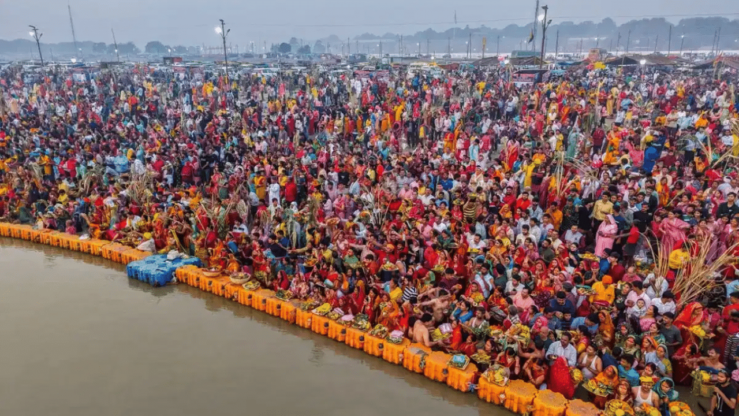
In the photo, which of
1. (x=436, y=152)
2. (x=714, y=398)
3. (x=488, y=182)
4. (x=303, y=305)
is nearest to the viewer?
(x=714, y=398)

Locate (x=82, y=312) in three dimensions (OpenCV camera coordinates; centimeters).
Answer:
(-569, 207, 1023)

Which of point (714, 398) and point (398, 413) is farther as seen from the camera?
point (398, 413)

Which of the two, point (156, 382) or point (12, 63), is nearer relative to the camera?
point (156, 382)

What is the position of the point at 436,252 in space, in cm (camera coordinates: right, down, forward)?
(121, 80, 934)

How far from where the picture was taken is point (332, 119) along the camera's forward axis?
20.2m

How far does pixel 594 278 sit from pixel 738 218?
2.54 meters

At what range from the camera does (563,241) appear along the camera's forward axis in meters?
9.50

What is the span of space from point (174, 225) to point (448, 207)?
643 cm

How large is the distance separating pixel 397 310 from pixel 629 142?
8.26m

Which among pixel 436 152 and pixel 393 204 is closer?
pixel 393 204

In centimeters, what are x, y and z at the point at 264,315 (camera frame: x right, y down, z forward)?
(-205, 210, 1005)

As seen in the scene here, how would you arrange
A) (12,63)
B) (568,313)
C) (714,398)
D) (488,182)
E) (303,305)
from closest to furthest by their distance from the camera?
(714,398) < (568,313) < (303,305) < (488,182) < (12,63)

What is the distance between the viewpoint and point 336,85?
30.3 metres

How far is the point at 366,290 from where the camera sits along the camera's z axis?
30.3 feet

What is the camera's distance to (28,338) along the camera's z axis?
30.6 ft

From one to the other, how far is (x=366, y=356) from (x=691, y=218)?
613 cm

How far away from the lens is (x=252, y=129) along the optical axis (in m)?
20.0

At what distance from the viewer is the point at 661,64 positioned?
27.6m

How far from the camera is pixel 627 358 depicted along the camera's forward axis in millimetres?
6629

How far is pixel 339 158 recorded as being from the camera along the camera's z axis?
14.7 metres

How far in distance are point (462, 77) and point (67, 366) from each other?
25930 millimetres

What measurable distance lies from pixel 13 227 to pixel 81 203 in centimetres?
228
